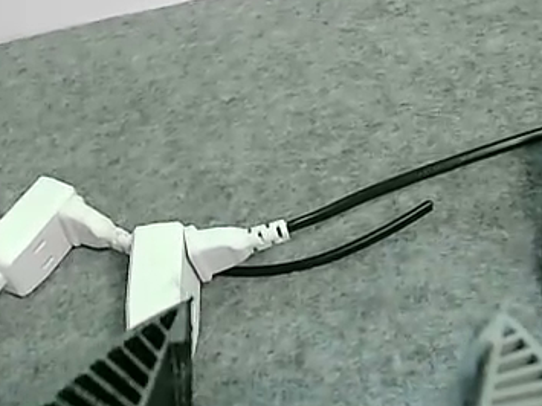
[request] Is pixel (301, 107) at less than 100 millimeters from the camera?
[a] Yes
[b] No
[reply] b
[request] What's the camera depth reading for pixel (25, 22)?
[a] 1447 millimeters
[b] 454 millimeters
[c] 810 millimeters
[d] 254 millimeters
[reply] b
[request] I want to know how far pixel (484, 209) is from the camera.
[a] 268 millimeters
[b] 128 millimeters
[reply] a
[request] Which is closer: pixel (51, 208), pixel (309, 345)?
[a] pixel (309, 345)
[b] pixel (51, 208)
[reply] a
